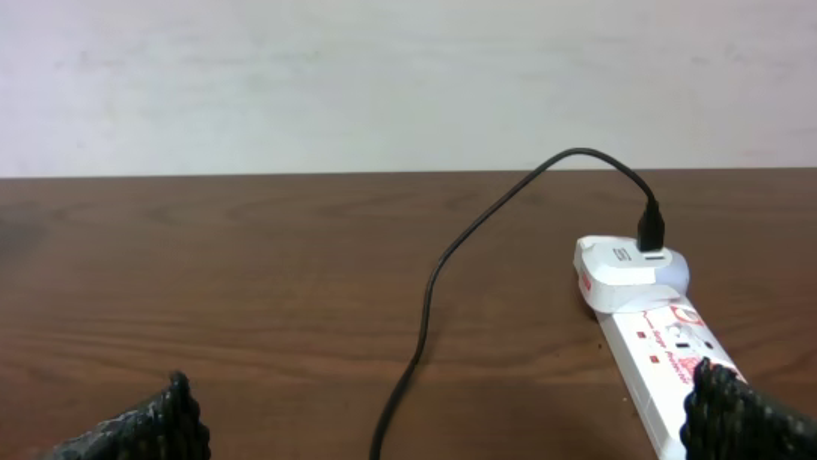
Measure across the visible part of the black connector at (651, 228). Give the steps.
Physical size ≈ 3.5 cm
Edges: (651, 201), (651, 251)
Size in the image = 251 - 201 = 50 px
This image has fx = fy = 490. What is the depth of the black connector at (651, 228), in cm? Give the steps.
Distance = focal length × physical size / size in the image = 490 × 3.5 / 50 = 34.3 cm
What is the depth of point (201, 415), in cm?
30.1
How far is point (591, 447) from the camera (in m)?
0.273
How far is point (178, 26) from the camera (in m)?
0.534
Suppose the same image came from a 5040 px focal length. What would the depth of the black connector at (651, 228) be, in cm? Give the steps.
Distance = focal length × physical size / size in the image = 5040 × 3.5 / 50 = 352.8 cm
